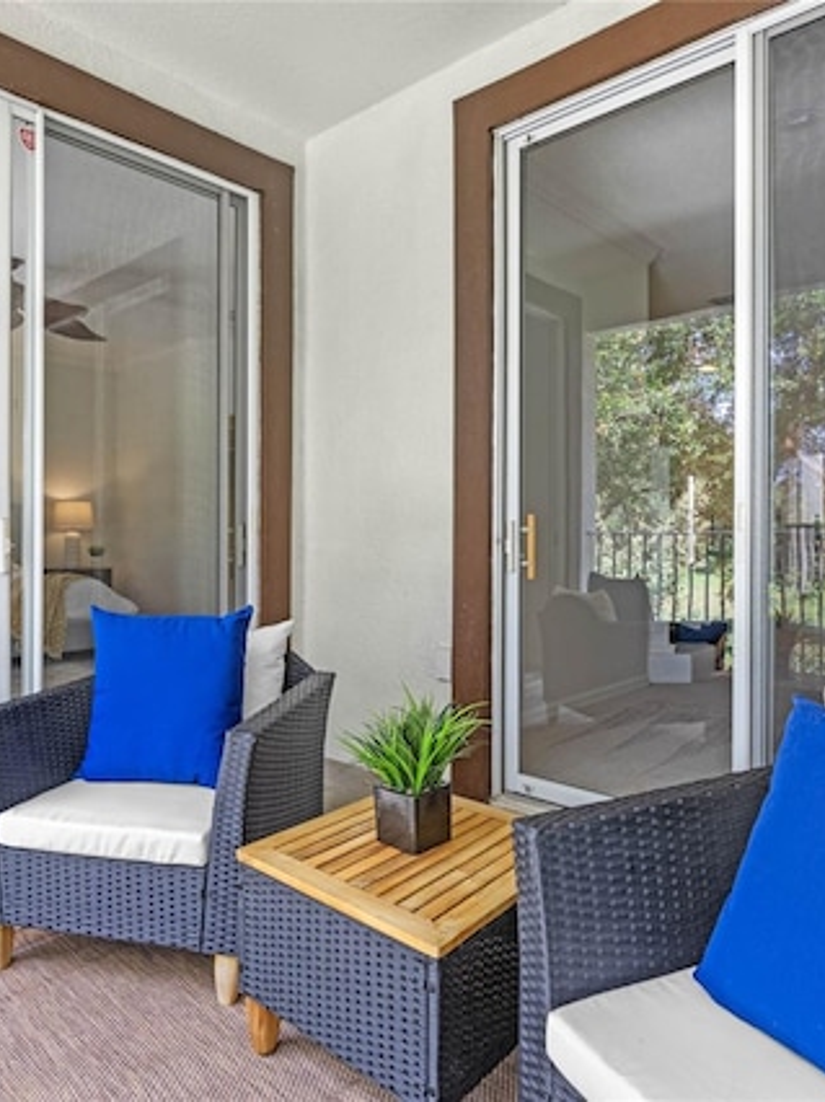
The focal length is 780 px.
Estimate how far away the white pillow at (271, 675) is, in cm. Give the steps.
Edges: (266, 625), (251, 718)
Physical span ≈ 27.4 cm
Apparent span = √((266 − 251)² + (718 − 625)²) = 94 px
Distance = focal length × physical span / apparent span = 780 × 27.4 / 94 = 227.4 cm
